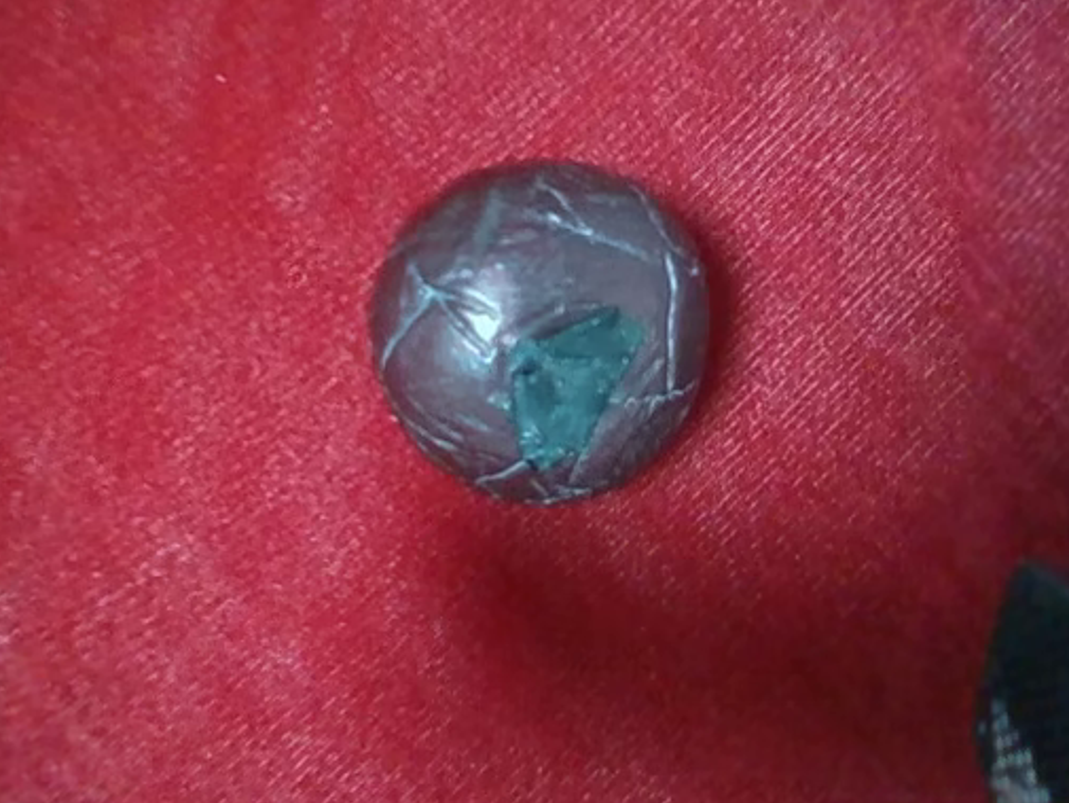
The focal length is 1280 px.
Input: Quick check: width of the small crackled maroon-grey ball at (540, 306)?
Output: Something like 5.2 centimeters.
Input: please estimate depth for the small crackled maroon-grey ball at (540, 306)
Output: It's roughly 18.7 centimeters from the lens.
